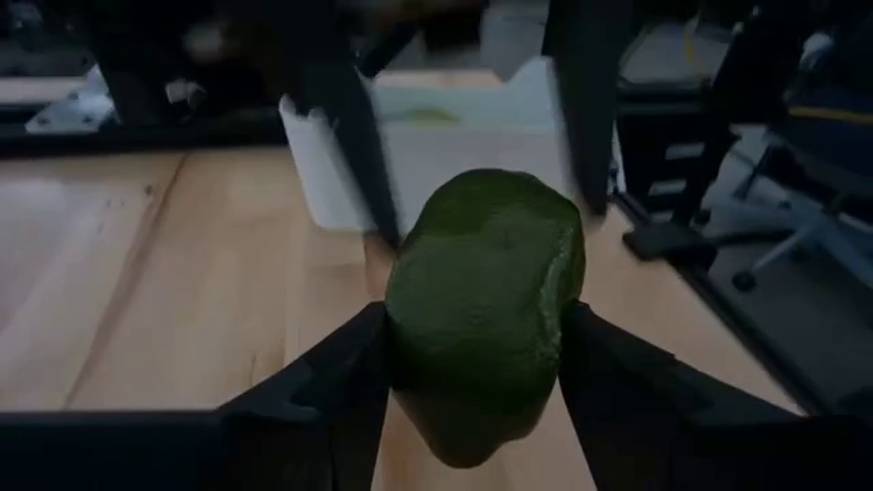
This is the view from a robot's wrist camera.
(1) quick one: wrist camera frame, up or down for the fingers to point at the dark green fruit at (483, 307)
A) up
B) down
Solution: A)
